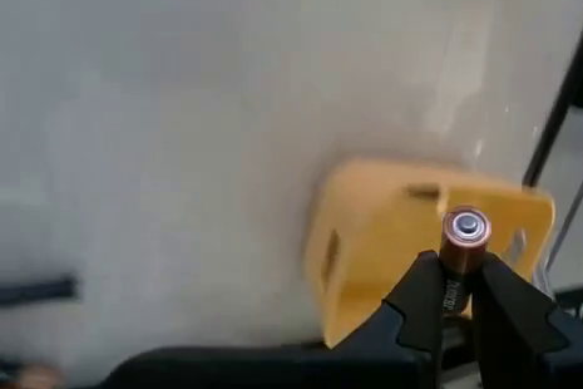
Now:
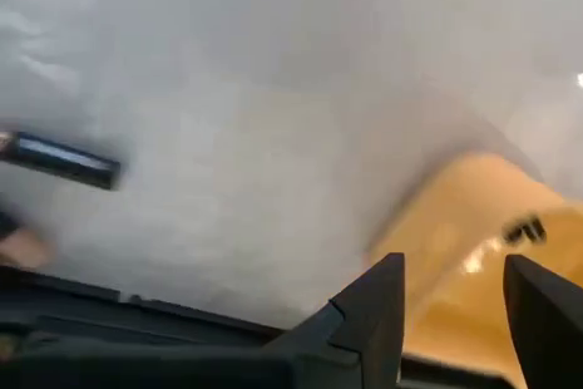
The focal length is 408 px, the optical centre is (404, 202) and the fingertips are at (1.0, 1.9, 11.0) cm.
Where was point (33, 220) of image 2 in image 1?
[31, 353]
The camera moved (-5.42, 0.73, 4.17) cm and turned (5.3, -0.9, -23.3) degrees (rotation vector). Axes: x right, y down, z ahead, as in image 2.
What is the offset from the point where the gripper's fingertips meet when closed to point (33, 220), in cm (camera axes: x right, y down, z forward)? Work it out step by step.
In image 1: (31, 353)
Lens distortion: small
With the camera's turn undone = (31, 353) rotated by (-5.3, 0.9, 23.3) degrees = (-2, 231)
Shift in x = -2 - 33 = -35 px
Pixels from centre = -2 - 404 = -406 px
Depth = (focal length * move right - pixels from centre * move ahead) / shift = (408 * (-5.42) - (-406) * 4.17) / (-35) = (-2211.36 - (-1693.02)) / (-35) = -518.34 / (-35) = 14.8 cm
Right of the camera: about -13.7 cm
Down from the camera: about 0.7 cm
Offset = (right, down, depth) - fingertips = (-13.7, 0.7, 14.8) - (1.0, 1.9, 11.0) = (-14.7, -1.2, 3.8) cm
Between the fingers? no
